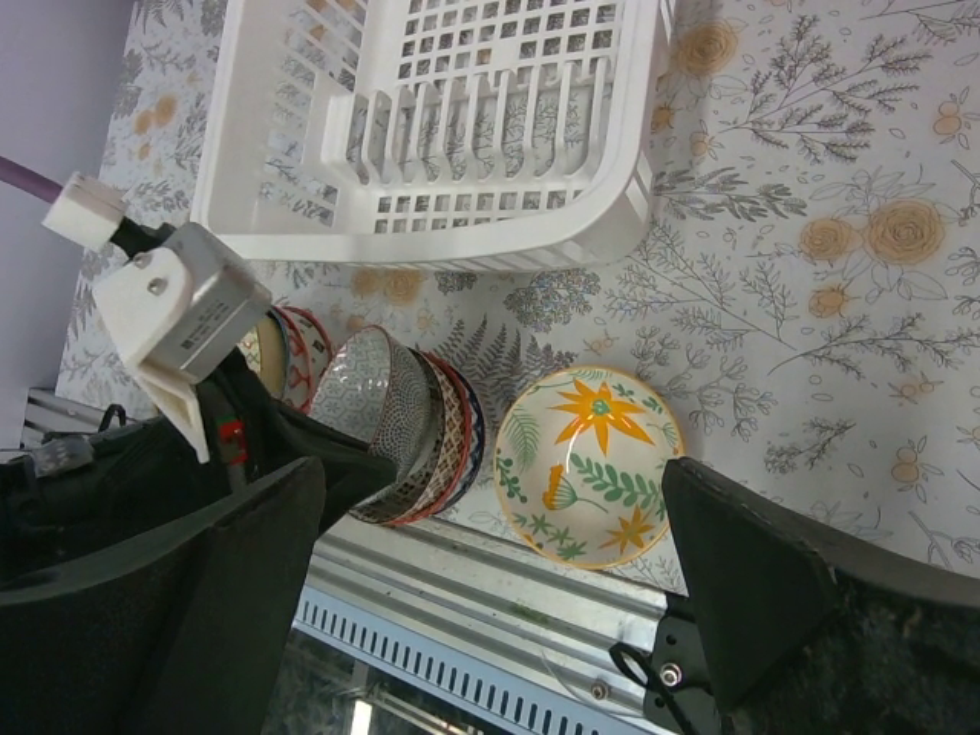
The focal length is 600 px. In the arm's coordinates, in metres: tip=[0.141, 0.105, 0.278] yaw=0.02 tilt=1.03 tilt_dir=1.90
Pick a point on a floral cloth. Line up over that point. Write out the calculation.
Floral cloth: pixel (793, 302)
Going straight down, the gripper lands at: (673, 434)
Gap right in the picture ≈ 0.066 m
Gap up in the picture ≈ 0.082 m
Picture right, in the arm's axes = (cos(yaw), sin(yaw)) = (cos(0.02), sin(0.02)) = (1.000, 0.020)
Picture up, in the arm's axes = (-sin(yaw), cos(yaw)) = (-0.020, 1.000)
Move = gap right × picture right + gap up × picture up = 0.066 × (1.000, 0.020) + 0.082 × (-0.020, 1.000) = (0.064, 0.083) m
New position = tip + move = (0.141, 0.105) + (0.064, 0.083) = (0.205, 0.188) m
Length of the move = √(0.064² + 0.083²) = 0.105 m
Lined up before moving (within 0.02 m)? 0.105 ≥ 0.02, so no
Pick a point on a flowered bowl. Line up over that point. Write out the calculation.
Flowered bowl: pixel (587, 443)
Going straight down, the gripper lands at: (673, 434)
Gap right in the picture ≈ -0.066 m
Gap up in the picture ≈ -0.007 m
Picture right, in the arm's axes = (cos(yaw), sin(yaw)) = (cos(0.02), sin(0.02)) = (1.000, 0.020)
Picture up, in the arm's axes = (-sin(yaw), cos(yaw)) = (-0.020, 1.000)
Move = gap right × picture right + gap up × picture up = -0.066 × (1.000, 0.020) + (-0.007) × (-0.020, 1.000) = (-0.066, -0.008) m
New position = tip + move = (0.141, 0.105) + (-0.066, -0.008) = (0.075, 0.097) m
Length of the move = √((-0.066)² + (-0.008)²) = 0.066 m
Lined up before moving (within 0.02 m)? 0.066 ≥ 0.02, so no
